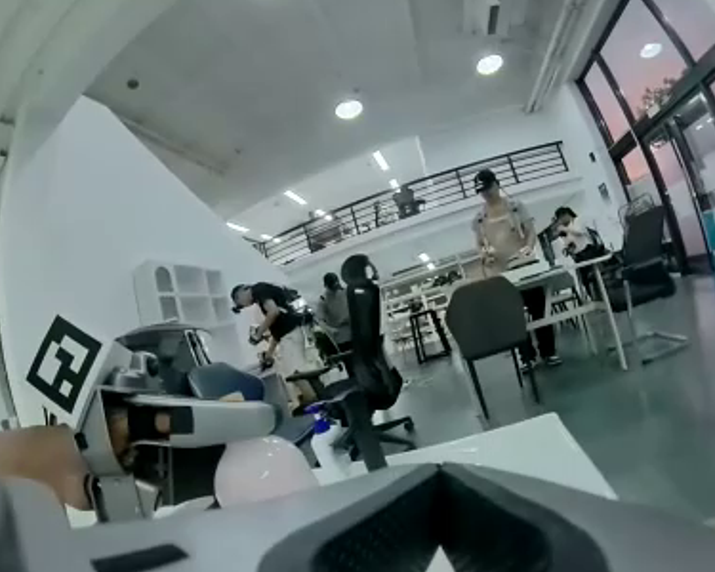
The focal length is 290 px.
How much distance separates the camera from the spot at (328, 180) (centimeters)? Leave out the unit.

679.6

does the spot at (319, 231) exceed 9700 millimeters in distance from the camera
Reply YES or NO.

NO.

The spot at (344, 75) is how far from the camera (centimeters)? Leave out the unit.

500.8

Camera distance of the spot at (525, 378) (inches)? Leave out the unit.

70.1

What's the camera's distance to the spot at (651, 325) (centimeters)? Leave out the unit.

157.2

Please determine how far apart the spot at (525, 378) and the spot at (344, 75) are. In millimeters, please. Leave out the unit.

5900

